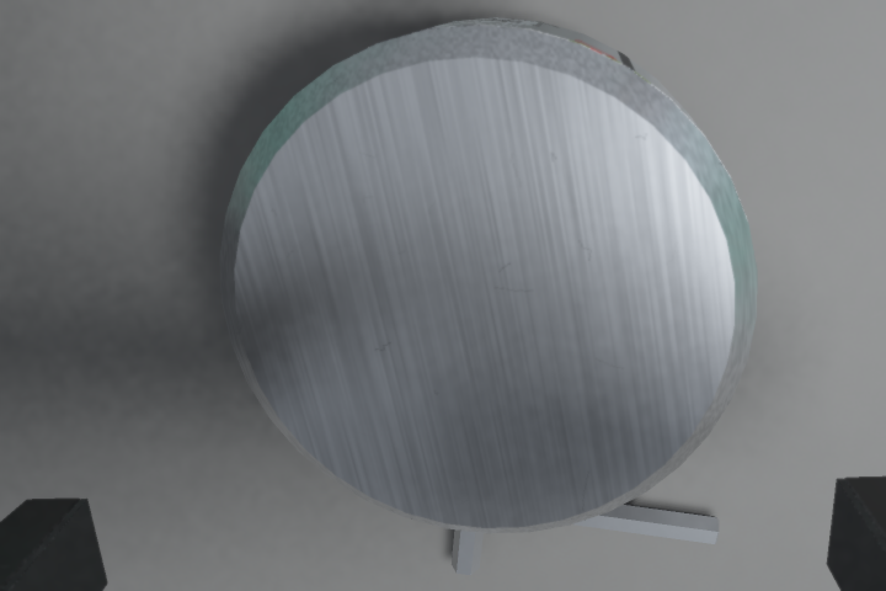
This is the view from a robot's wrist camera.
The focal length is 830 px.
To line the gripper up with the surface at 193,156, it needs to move 5cm left.
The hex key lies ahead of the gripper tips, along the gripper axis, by 5cm.
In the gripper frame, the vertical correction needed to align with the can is 3cm up.
